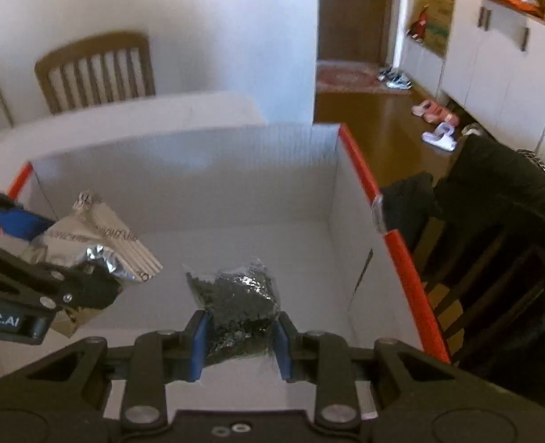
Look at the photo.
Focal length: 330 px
point (277, 282) depth value (cm) ... 28.5
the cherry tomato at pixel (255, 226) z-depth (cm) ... Not in frame.
further back: point (283, 334) or point (278, 207) ... point (278, 207)
wooden chair position in the image ... (97, 69)
point (267, 63) distance from the dark-draped chair at pixel (517, 271) (cm) ... 107.3
